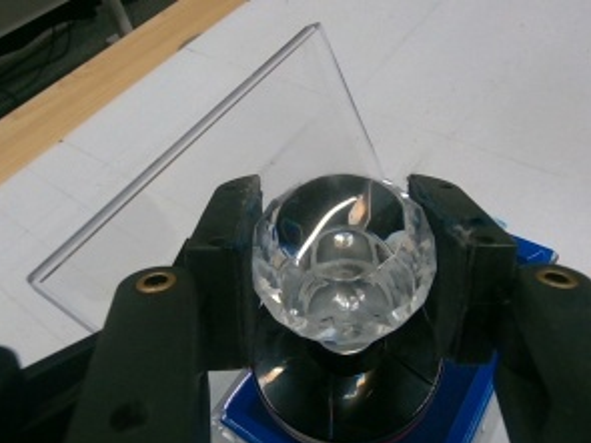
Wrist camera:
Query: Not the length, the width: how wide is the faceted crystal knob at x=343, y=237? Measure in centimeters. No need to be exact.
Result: A gripper closing on the faceted crystal knob at x=343, y=237 needs an opening of about 4 centimetres.
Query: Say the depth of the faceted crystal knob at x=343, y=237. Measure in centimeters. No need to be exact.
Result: From where the picture was taken, the faceted crystal knob at x=343, y=237 is about 9 centimetres away.
